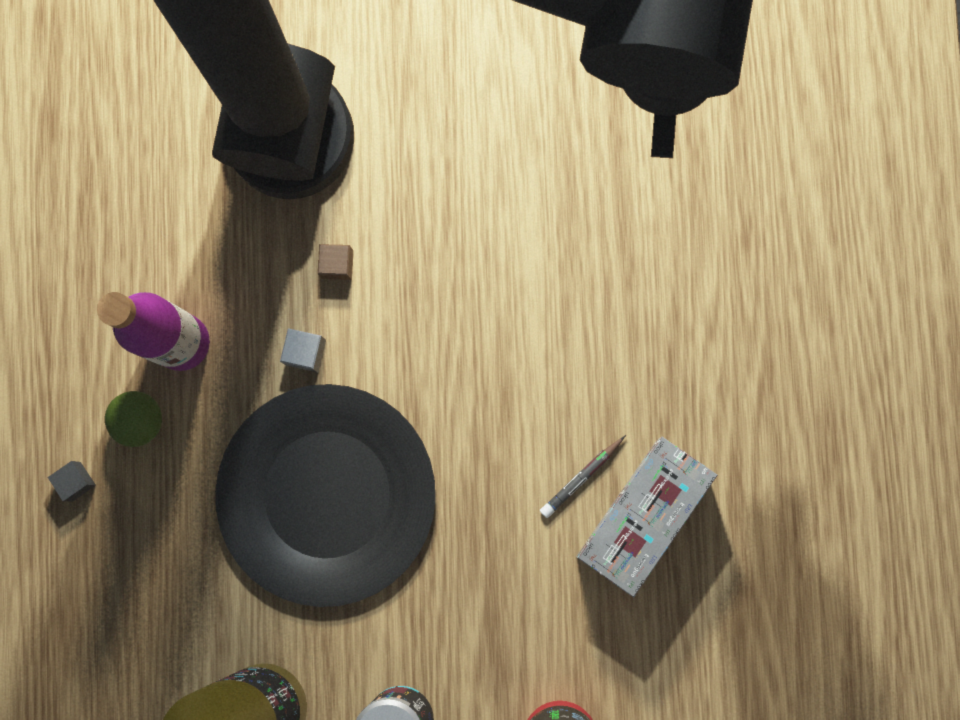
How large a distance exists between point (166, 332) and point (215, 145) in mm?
191

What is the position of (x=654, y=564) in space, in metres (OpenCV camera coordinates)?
(0.166, 0.194, 1.359)

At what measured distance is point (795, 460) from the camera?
1.442m

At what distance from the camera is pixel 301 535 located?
1454 millimetres

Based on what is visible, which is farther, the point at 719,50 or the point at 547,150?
the point at 547,150

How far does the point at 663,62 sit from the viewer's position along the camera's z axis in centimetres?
89.4

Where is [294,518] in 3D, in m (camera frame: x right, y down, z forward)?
(-0.189, 0.161, 1.457)

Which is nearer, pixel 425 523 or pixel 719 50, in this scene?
pixel 719 50

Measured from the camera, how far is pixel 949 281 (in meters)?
1.455

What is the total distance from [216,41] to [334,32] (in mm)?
446

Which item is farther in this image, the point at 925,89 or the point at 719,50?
the point at 925,89

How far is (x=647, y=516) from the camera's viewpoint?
1.364 metres

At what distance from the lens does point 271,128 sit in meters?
1.334

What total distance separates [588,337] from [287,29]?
1.503ft

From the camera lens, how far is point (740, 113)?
1.486 m

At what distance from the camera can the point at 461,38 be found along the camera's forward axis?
1.510 meters

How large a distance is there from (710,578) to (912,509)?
21.3 centimetres
